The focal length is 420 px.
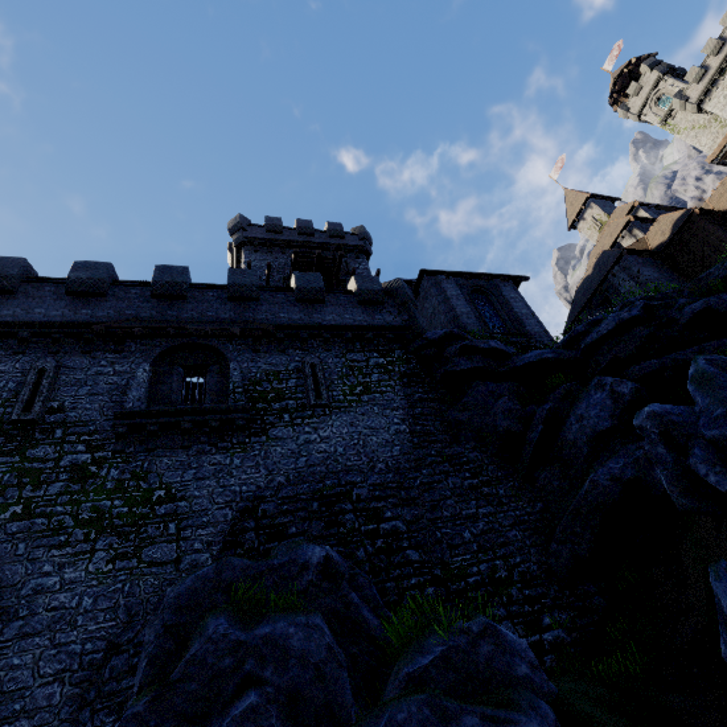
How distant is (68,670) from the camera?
10183 mm

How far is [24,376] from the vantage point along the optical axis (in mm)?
15026

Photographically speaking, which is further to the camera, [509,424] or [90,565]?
[509,424]

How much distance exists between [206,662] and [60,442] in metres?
9.36

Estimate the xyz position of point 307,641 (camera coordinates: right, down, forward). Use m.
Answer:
(-0.99, 4.99, 7.90)

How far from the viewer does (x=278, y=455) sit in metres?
14.8

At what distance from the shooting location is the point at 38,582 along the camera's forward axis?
11198mm

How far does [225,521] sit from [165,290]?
10292 mm

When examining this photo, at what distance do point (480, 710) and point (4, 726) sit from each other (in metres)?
9.84

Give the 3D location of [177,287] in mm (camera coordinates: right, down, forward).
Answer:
(-7885, -3285, 18394)

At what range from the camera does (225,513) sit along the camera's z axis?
13.2 metres

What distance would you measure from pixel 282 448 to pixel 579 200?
42.9m

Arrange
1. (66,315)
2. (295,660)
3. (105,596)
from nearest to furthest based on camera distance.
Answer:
(295,660), (105,596), (66,315)

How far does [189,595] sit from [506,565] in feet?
28.6

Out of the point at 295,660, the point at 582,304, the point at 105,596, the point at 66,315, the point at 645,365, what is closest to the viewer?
the point at 295,660

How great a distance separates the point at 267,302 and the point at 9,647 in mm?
13548

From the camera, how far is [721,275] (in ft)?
53.1

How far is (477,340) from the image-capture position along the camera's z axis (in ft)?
61.2

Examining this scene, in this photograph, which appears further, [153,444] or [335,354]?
[335,354]

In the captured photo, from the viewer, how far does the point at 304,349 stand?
18.3m

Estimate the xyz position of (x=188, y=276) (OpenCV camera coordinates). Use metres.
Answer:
(-7.72, -3.88, 19.05)

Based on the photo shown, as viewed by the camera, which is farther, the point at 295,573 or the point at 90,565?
the point at 90,565

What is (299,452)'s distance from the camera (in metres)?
15.0
